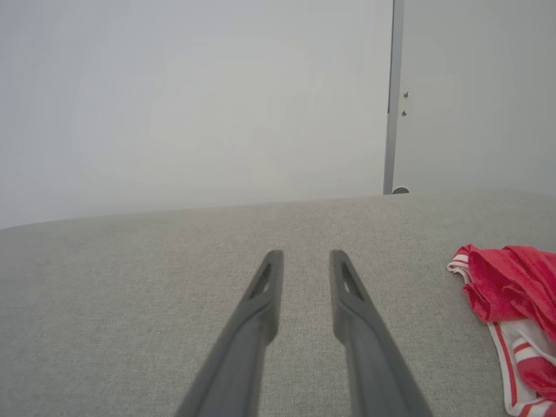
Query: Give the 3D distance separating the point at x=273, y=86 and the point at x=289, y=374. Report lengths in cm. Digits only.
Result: 51.5
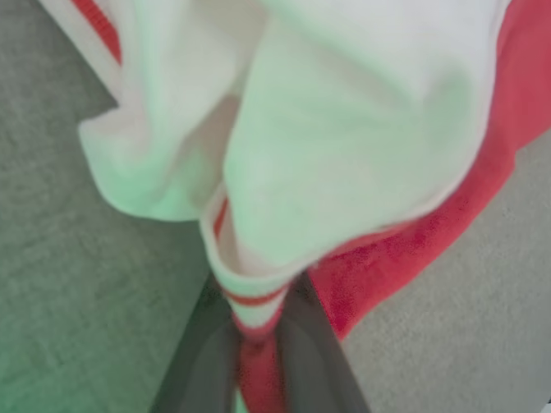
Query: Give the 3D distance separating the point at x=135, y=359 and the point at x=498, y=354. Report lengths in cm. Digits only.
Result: 16.0
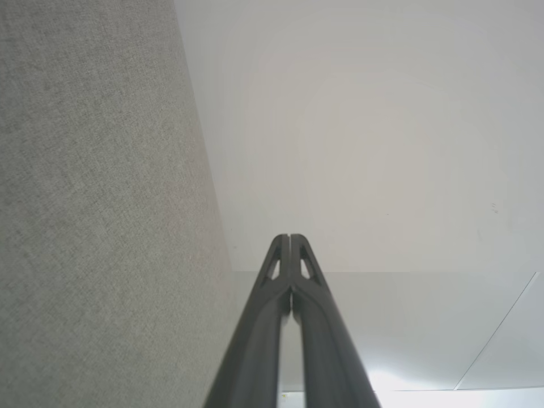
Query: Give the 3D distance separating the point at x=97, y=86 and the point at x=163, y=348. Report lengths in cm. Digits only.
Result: 23.1
